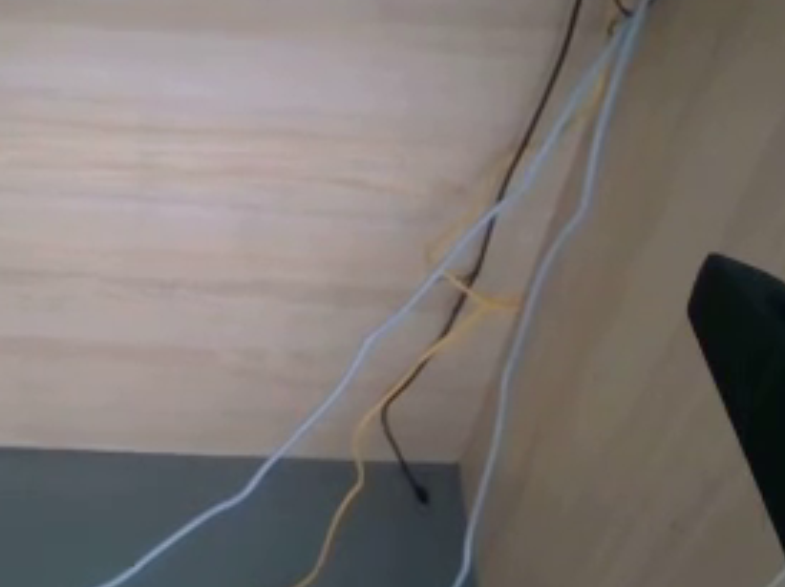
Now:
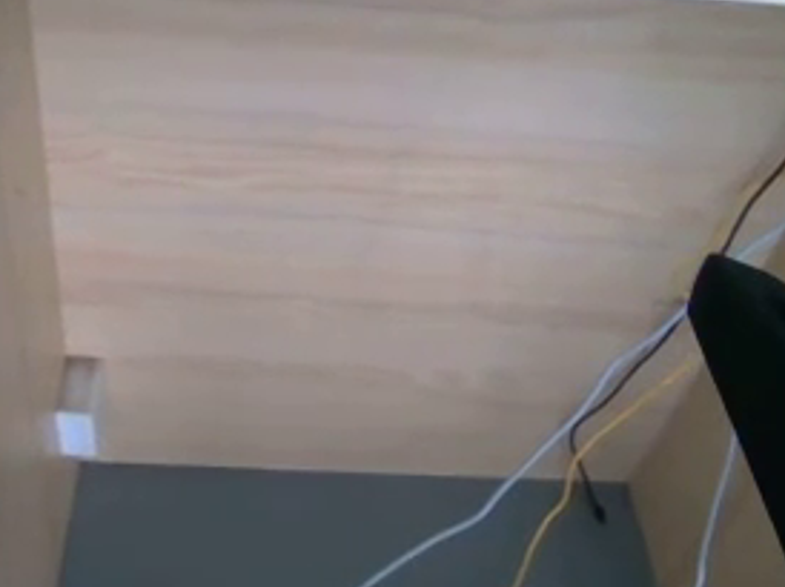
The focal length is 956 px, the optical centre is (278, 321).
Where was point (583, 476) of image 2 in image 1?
[397, 456]
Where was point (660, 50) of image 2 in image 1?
[378, 20]
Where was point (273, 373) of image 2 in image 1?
[74, 351]
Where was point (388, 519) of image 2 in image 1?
[205, 499]
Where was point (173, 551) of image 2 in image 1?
out of view
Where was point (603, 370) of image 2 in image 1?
[404, 350]
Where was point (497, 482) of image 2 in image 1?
[322, 464]
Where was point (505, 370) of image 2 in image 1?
[305, 349]
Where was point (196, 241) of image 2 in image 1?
out of view
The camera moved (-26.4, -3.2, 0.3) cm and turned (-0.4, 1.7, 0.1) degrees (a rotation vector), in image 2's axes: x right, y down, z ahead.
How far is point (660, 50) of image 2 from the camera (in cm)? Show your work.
Same point in image 1: (378, 20)
Lens distortion: small
Corrected for the turn = (378, 20) rotated by (0.4, -1.7, -0.1) degrees = (349, 13)
Shift in x = 349 - 660 = -311 px
Pixels from centre = 349 - 278 = 71 px
Depth = (focal length × move right - pixels from centre × move ahead) / shift = (956 × (-26.4) - 71 × 0.3) / (-311) = (-25238.4 - 21.3) / (-311) = -25259.7 / (-311) = 81.2 cm
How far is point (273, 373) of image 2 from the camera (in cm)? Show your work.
Same point in image 1: (74, 351)
Lens distortion: small
Corrected for the turn = (74, 351) rotated by (0.4, -1.7, -0.1) degrees = (44, 345)
Shift in x = 44 - 273 = -229 px
Pixels from centre = 44 - 278 = -234 px
Depth = (focal length × move right - pixels from centre × move ahead) / shift = (956 × (-26.4) - (-234) × 0.3) / (-229) = (-25238.4 - (-70.2)) / (-229) = -25168.2 / (-229) = 109.9 cm
